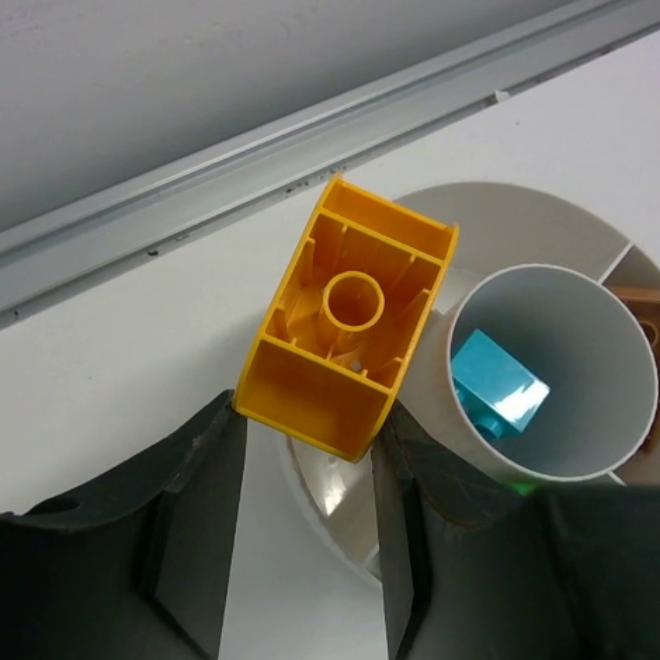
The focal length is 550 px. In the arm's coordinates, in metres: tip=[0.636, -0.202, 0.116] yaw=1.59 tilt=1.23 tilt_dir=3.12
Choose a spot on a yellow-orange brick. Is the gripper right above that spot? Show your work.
Yellow-orange brick: pixel (346, 330)
Spot straight below the gripper: (306, 404)
Offset right in the image: about 0.006 m
Offset up in the image: about 0.010 m
Image right, in the arm's axes = (cos(yaw), sin(yaw)) = (cos(1.59), sin(1.59)) = (-0.019, 1.000)
Image up, in the arm's axes = (-sin(yaw), cos(yaw)) = (-1.000, -0.019)
Move = offset right * image right + offset up * image up = 0.006 * (-0.019, 1.000) + 0.010 * (-1.000, -0.019) = (-0.010, 0.006) m
New position = tip + move = (0.636, -0.202) + (-0.010, 0.006) = (0.626, -0.196) m
Distance to move = sqrt((-0.010)^2 + 0.006^2) = 0.012 m
Lined up (within 0.02 m)? 0.012 < 0.02, so yes
